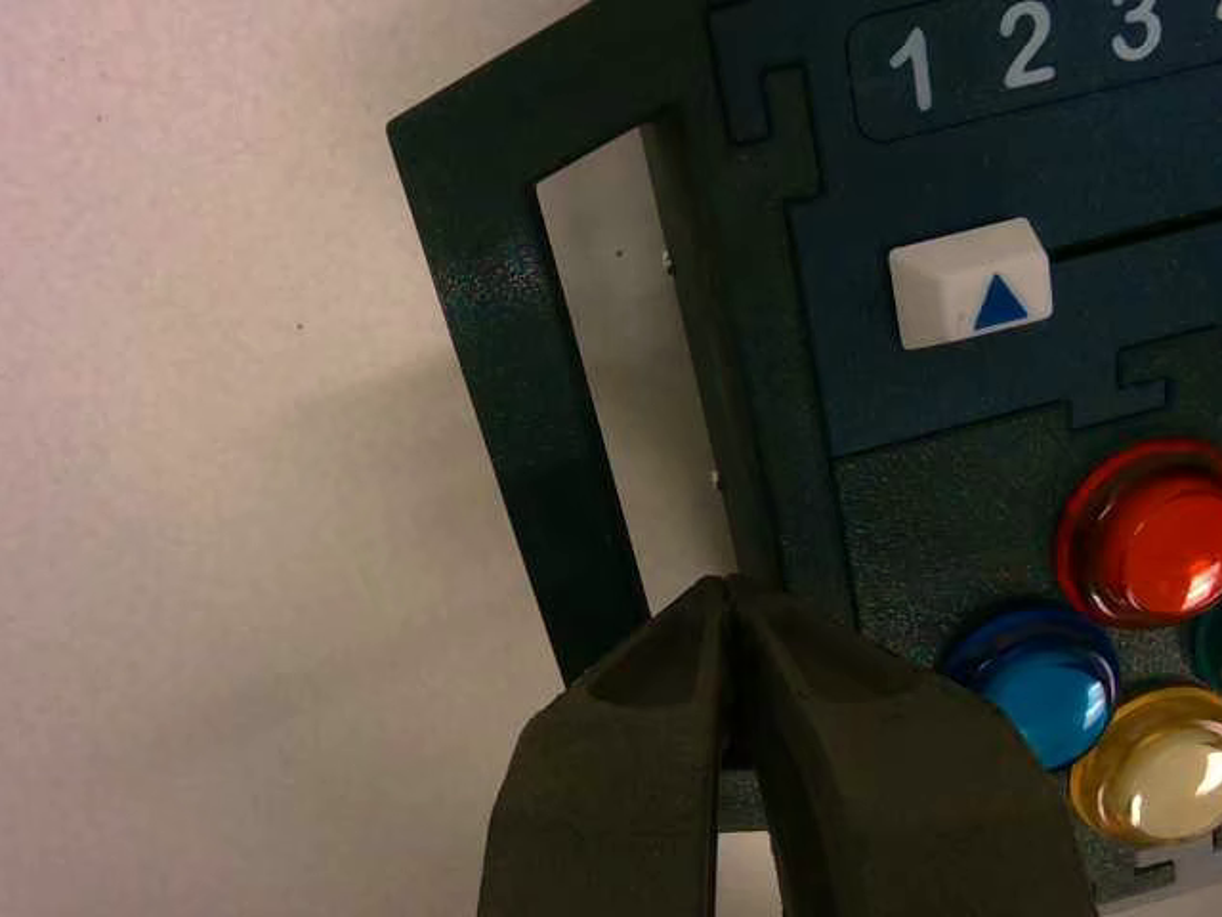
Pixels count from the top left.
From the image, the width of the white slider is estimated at 1.4 cm.
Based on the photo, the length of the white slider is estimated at 2.0 cm.
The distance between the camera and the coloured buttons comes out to 12.3 cm.
